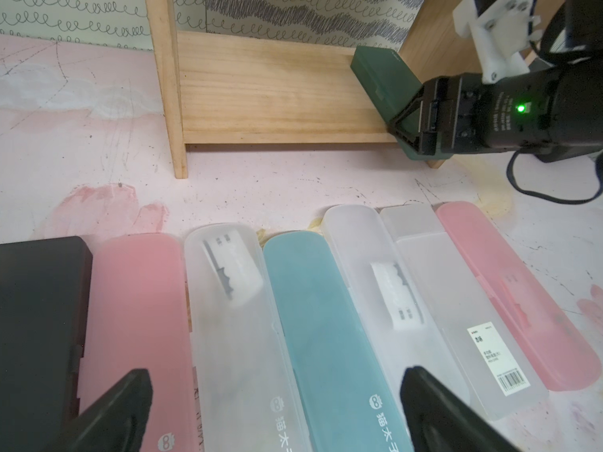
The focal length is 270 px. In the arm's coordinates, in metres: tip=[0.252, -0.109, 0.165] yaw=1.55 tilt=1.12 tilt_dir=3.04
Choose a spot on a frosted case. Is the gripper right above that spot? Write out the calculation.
Frosted case: pixel (253, 420)
Where the gripper would land: (247, 415)
Offset right in the image ~ 0.005 m
Offset up in the image ~ -0.003 m
Image right, in the arm's axes = (cos(yaw), sin(yaw)) = (cos(1.55), sin(1.55)) = (0.021, 1.000)
Image up, in the arm's axes = (-sin(yaw), cos(yaw)) = (-1.000, 0.021)
Move = offset right * image right + offset up * image up = 0.005 * (0.021, 1.000) + (-0.003) * (-1.000, 0.021) = (0.003, 0.005) m
Goal = tip + move = (0.252, -0.109) + (0.003, 0.005) = (0.255, -0.104) m
Distance to move = sqrt(0.003**2 + 0.005**2) = 0.006 m
Lined up (within 0.02 m)? 0.006 < 0.02, so yes
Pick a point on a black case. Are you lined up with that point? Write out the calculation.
Black case: pixel (10, 401)
Where the gripper would land: (247, 415)
Offset right in the image ~ -0.157 m
Offset up in the image ~ 0.005 m
Image right, in the arm's axes = (cos(yaw), sin(yaw)) = (cos(1.55), sin(1.55)) = (0.021, 1.000)
Image up, in the arm's axes = (-sin(yaw), cos(yaw)) = (-1.000, 0.021)
Move = offset right * image right + offset up * image up = -0.157 * (0.021, 1.000) + 0.005 * (-1.000, 0.021) = (-0.008, -0.157) m
Goal = tip + move = (0.252, -0.109) + (-0.008, -0.157) = (0.244, -0.266) m
Distance to move = sqrt((-0.008)**2 + (-0.157)**2) = 0.157 m
Lined up (within 0.02 m)? 0.157 >= 0.02, so no
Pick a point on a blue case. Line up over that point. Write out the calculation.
Blue case: pixel (357, 424)
Where the gripper would land: (247, 415)
Offset right in the image ~ 0.086 m
Offset up in the image ~ -0.004 m
Image right, in the arm's axes = (cos(yaw), sin(yaw)) = (cos(1.55), sin(1.55)) = (0.021, 1.000)
Image up, in the arm's axes = (-sin(yaw), cos(yaw)) = (-1.000, 0.021)
Move = offset right * image right + offset up * image up = 0.086 * (0.021, 1.000) + (-0.004) * (-1.000, 0.021) = (0.006, 0.086) m
Goal = tip + move = (0.252, -0.109) + (0.006, 0.086) = (0.258, -0.023) m
Distance to move = sqrt(0.006**2 + 0.086**2) = 0.086 m
Lined up before the move (within 0.02 m)? 0.086 >= 0.02, so no
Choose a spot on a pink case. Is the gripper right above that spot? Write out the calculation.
Pink case: pixel (563, 358)
Where the gripper would land: (247, 415)
Offset right in the image ~ 0.325 m
Offset up in the image ~ 0.051 m
Image right, in the arm's axes = (cos(yaw), sin(yaw)) = (cos(1.55), sin(1.55)) = (0.021, 1.000)
Image up, in the arm's axes = (-sin(yaw), cos(yaw)) = (-1.000, 0.021)
Move = offset right * image right + offset up * image up = 0.325 * (0.021, 1.000) + 0.051 * (-1.000, 0.021) = (-0.044, 0.326) m
Goal = tip + move = (0.252, -0.109) + (-0.044, 0.326) = (0.208, 0.217) m
Distance to move = sqrt((-0.044)**2 + 0.326**2) = 0.329 m
Lined up (within 0.02 m)? 0.329 >= 0.02, so no
